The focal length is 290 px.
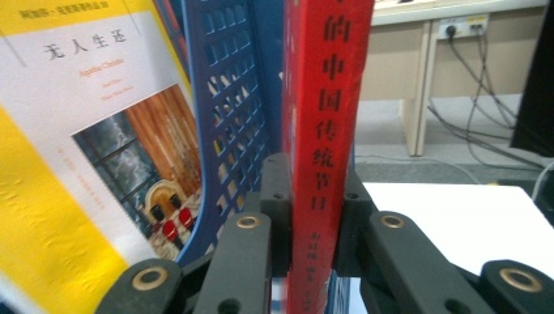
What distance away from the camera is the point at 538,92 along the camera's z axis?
3.179 feet

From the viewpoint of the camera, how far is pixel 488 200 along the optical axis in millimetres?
278

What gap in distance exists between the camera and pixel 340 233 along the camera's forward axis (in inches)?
3.03

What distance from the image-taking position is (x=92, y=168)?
0.145 metres

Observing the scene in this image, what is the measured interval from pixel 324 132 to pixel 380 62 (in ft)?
4.456

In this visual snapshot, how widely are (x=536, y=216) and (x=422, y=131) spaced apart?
1.250 meters

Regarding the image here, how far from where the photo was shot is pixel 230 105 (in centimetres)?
21.0

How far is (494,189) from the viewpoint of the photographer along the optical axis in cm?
28.9

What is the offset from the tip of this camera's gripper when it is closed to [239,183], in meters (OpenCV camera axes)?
(-0.038, 0.015, 0.114)

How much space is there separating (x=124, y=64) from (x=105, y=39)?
15 mm

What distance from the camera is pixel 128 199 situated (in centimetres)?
16.0

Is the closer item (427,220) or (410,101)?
(427,220)

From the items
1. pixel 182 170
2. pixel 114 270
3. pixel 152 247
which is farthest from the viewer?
pixel 182 170

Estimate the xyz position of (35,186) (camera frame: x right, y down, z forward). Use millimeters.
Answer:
(-106, 13, 124)

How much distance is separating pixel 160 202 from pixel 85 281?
56 millimetres

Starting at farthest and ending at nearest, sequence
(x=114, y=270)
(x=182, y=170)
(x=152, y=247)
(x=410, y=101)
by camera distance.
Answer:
(x=410, y=101) > (x=182, y=170) > (x=152, y=247) > (x=114, y=270)

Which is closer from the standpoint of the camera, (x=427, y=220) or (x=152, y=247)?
(x=152, y=247)

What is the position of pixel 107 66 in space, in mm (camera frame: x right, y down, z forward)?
(-94, -51, 156)

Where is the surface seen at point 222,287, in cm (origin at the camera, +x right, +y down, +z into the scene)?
(-1.0, 2.4, 5.1)

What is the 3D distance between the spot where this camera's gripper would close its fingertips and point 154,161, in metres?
0.107

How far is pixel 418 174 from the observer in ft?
4.483

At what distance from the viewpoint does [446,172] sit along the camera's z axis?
1.353 metres

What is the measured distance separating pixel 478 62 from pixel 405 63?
0.269 metres

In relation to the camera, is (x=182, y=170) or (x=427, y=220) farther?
(x=427, y=220)

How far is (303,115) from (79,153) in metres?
0.132

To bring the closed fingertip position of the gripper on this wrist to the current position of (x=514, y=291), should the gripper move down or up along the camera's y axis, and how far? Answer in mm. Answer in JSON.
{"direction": "down", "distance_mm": 18}

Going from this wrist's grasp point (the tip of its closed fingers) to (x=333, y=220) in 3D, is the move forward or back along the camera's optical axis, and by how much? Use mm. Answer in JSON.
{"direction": "back", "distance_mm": 40}
